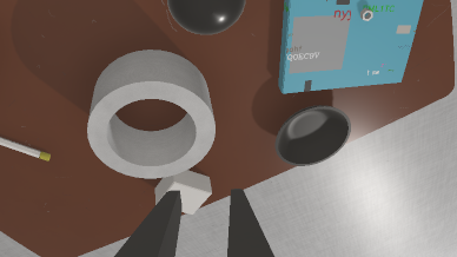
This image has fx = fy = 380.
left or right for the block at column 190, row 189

That's left.

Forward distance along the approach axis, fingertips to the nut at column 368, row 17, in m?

Approximately 0.247 metres.

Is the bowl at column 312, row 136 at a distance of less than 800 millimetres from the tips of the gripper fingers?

Yes

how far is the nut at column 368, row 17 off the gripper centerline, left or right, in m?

Roughly 0.120 metres to the right.

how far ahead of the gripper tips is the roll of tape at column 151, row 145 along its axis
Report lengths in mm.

Roughly 243 millimetres ahead of the tips.

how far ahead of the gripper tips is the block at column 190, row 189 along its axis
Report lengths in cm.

About 26.3 centimetres, forward only.

